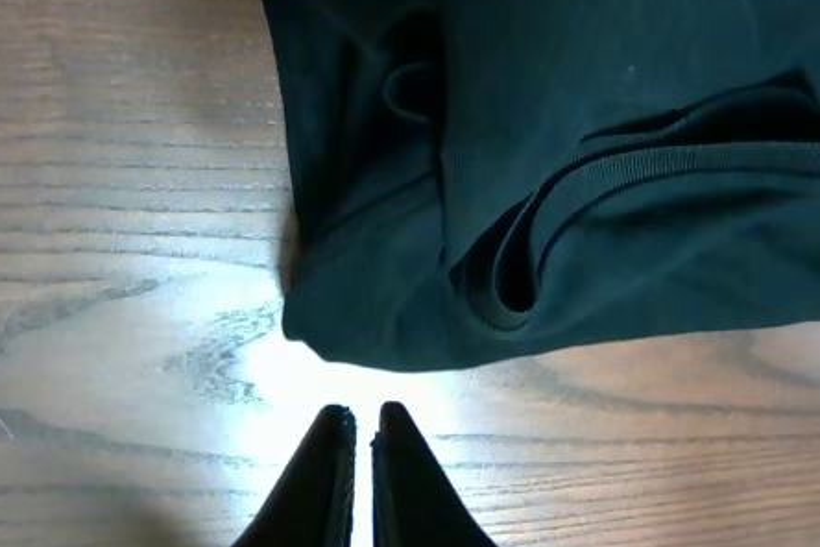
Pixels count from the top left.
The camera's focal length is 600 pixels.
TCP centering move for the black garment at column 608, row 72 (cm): right by 7.0; up by 3.7
